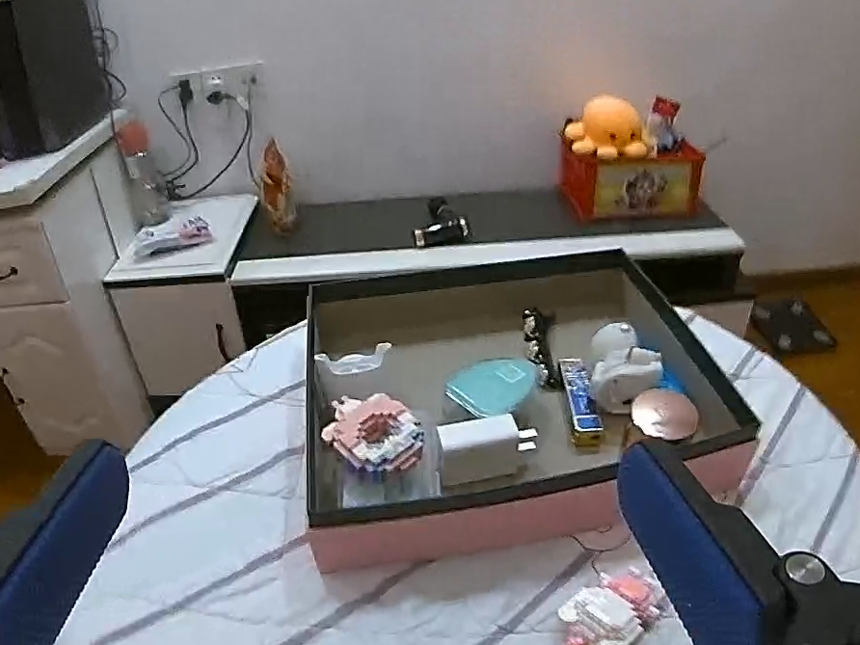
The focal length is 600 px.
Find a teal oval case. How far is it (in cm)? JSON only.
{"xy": [489, 391], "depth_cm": 39.2}
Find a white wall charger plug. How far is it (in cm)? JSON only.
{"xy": [482, 452], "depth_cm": 35.1}
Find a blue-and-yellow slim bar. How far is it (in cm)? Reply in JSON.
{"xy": [578, 404], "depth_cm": 39.6}
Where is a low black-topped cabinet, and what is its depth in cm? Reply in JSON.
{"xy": [516, 221], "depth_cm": 137.5}
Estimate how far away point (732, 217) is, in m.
1.556
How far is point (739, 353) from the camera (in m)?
0.436
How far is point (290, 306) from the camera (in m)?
1.296
